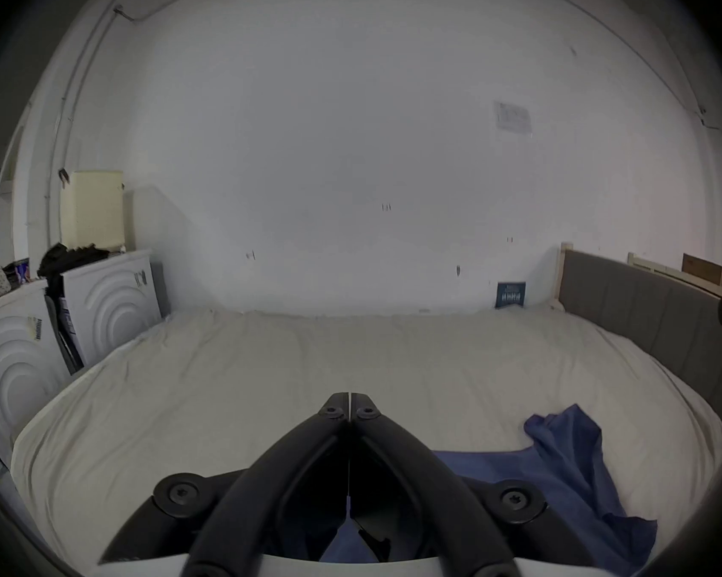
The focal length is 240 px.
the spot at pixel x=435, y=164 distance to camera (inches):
36.8
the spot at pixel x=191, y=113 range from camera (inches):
30.1
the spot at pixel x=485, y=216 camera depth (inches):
40.0
